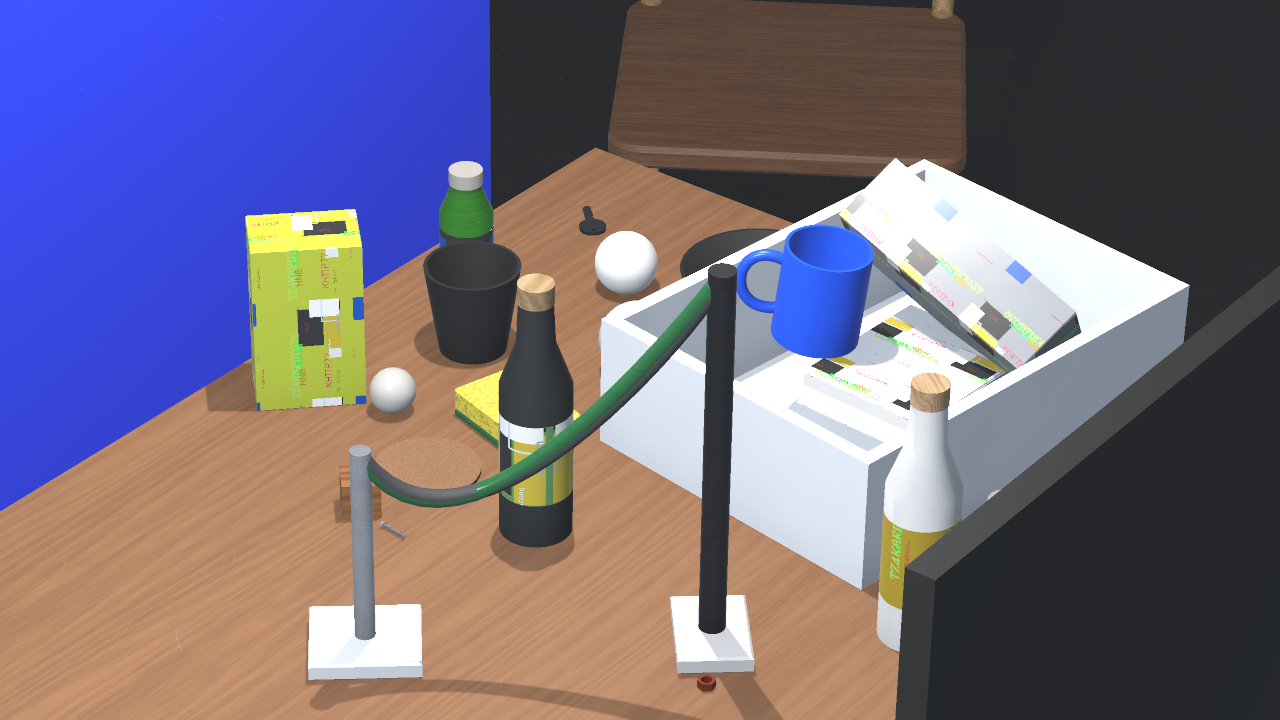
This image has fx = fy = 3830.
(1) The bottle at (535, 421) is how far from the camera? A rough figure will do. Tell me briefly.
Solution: Estimated at 304 cm.
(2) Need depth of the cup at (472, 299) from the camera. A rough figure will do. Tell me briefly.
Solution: It's about 329 cm away.
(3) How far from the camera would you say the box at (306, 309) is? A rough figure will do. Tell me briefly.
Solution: About 322 cm.
